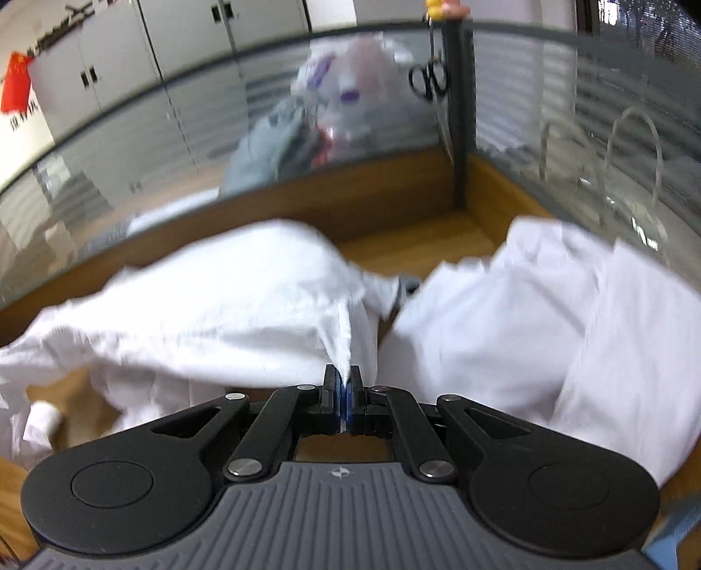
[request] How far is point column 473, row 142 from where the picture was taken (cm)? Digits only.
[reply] 52.2
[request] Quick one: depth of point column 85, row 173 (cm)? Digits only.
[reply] 44.4
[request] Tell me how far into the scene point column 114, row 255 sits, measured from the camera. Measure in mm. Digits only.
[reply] 550
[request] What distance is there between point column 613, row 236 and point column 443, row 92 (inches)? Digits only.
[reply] 14.7
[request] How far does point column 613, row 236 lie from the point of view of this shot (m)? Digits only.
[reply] 0.293
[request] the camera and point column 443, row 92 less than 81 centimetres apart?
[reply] Yes.
